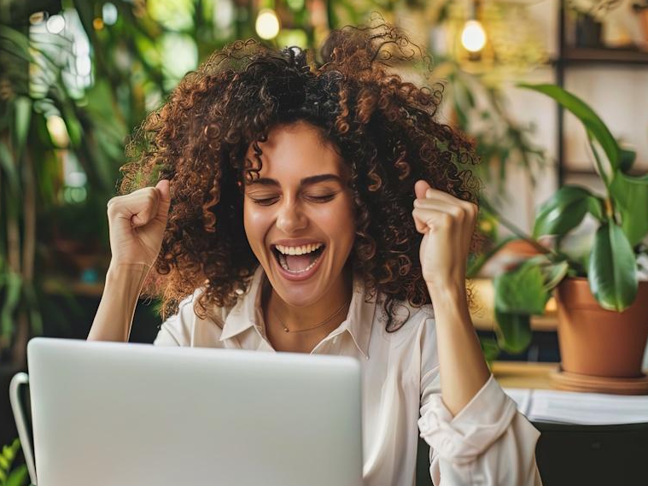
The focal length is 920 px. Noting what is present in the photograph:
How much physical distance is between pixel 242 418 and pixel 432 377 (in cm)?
55

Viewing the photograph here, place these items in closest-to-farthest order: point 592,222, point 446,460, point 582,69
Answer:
point 446,460 → point 592,222 → point 582,69

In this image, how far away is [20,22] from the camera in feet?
8.27

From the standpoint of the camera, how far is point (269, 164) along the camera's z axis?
1426mm

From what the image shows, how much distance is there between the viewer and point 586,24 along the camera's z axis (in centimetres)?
526

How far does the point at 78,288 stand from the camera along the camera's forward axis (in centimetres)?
430

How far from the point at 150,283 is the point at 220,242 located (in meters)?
0.18

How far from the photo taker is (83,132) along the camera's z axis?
2582mm

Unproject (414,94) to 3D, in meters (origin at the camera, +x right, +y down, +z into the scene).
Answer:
(0.15, -0.25, 1.56)

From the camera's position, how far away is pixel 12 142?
2.55 metres

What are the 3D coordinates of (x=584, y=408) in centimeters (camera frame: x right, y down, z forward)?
(51, 33, 186)

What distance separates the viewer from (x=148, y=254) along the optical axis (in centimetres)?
148

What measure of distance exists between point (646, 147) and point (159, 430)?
4963 mm

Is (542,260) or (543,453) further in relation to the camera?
(542,260)

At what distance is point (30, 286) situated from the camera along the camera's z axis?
2.71 meters

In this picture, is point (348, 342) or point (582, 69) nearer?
point (348, 342)

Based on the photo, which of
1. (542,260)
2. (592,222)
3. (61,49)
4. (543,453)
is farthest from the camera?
(592,222)

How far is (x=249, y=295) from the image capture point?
5.13 ft

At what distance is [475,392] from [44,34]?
6.51 feet

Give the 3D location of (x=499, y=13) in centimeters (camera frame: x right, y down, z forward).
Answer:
(97, -127, 519)

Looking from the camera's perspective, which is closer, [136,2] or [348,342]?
[348,342]

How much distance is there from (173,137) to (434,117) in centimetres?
46

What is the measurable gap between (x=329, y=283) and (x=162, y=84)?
1515 mm
